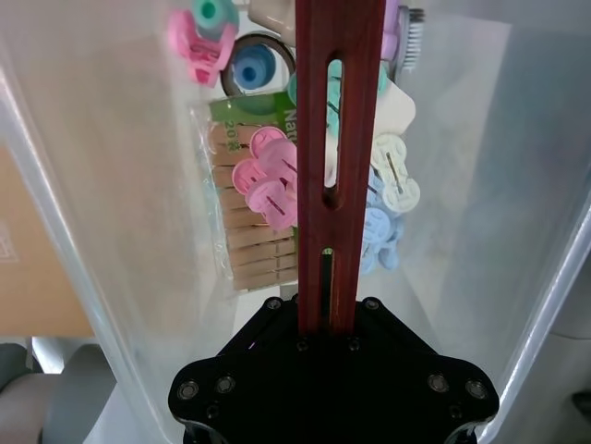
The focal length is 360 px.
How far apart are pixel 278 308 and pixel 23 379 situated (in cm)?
63.0

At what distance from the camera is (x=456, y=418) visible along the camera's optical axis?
0.10 meters

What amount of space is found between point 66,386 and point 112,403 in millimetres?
68

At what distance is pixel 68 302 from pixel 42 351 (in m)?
0.22

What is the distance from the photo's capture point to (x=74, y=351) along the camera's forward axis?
61.0 centimetres

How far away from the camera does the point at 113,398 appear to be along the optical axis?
52.8 centimetres

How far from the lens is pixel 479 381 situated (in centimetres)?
11.0

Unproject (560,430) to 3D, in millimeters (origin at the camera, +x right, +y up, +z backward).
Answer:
(1123, -872, -1513)

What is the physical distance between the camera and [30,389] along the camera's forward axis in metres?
0.54

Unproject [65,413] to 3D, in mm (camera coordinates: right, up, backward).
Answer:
(-317, -265, -497)

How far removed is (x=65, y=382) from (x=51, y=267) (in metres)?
0.18

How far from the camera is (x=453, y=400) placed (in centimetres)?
10.5

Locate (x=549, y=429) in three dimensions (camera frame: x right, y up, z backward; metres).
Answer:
(1.077, -0.869, -1.512)

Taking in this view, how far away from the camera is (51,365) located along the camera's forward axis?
0.63 m

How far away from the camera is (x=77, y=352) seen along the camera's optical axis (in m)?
0.56

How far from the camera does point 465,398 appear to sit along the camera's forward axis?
105mm
